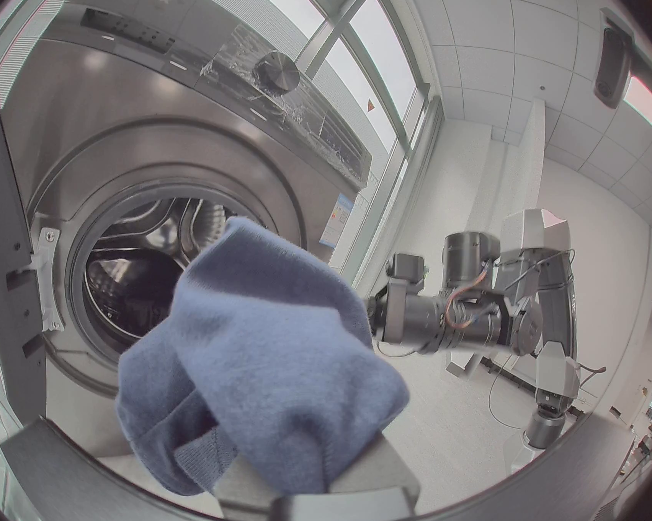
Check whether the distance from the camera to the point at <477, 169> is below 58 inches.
No.

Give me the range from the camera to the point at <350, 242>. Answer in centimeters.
215.3 centimeters.

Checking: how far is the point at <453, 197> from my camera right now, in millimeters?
2125 millimeters.

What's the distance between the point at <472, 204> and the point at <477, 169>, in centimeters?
50.3 centimeters.

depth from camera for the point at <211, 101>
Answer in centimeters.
16.4 centimeters.

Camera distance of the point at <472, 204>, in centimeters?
203.2 centimeters.

